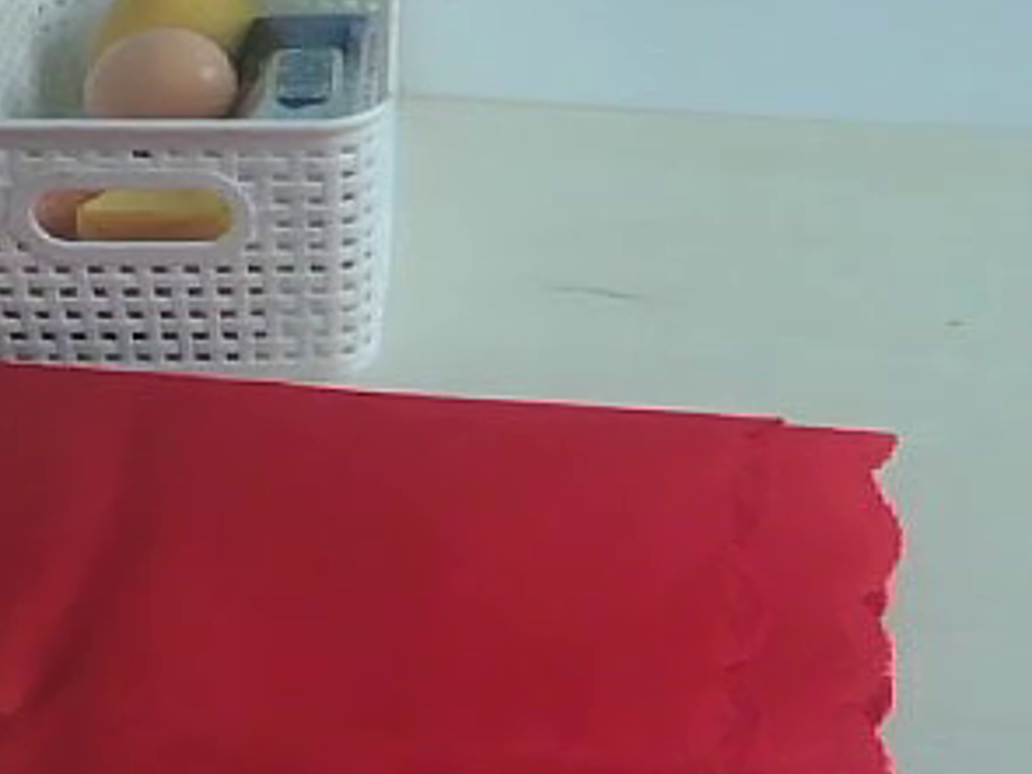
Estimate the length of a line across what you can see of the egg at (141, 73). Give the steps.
Actual size ~ 4.9 cm
Edges: (89, 73), (232, 73)
Size in the image = 232 - 89 = 143 px
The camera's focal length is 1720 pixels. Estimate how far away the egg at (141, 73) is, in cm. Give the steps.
Depth = focal length * actual size / size in the image = 1720 * 4.9 / 143 = 58.9 cm
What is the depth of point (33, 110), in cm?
63.5
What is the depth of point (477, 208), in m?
0.617
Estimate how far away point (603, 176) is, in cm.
63.7
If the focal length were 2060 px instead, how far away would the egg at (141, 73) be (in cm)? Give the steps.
Depth = focal length * actual size / size in the image = 2060 * 4.9 / 143 = 70.6 cm
